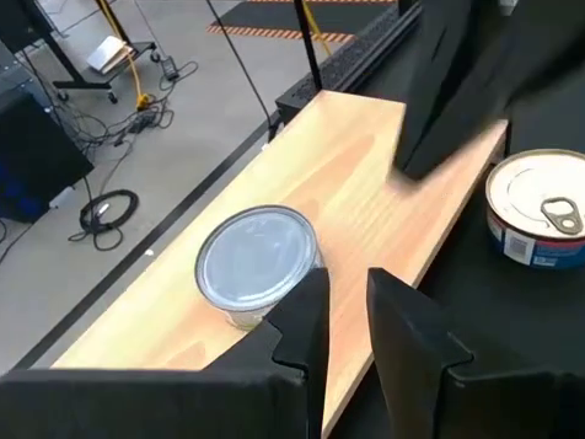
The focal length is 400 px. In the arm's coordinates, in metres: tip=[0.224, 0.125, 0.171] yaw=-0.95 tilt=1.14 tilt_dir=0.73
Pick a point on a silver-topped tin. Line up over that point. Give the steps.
Silver-topped tin: at (258, 257)
Going straight down, the gripper lands: below the picture
Offset right in the picture ≈ -0.068 m
Offset up in the picture ≈ 0.105 m
Picture right, in the arm's axes = (cos(yaw), sin(yaw)) = (cos(-0.95), sin(-0.95)) = (0.582, -0.813)
Picture up, in the arm's axes = (-sin(yaw), cos(yaw)) = (0.813, 0.582)
Move = offset right * picture right + offset up * picture up = -0.068 * (0.582, -0.813) + 0.105 * (0.813, 0.582) = (0.046, 0.116) m
New position = tip + move = (0.224, 0.125) + (0.046, 0.116) = (0.270, 0.241) m
Length of the move = sqrt(0.046^2 + 0.116^2) = 0.125 m
Lined up before the move (within 0.02 m)? 0.125 >= 0.02, so no
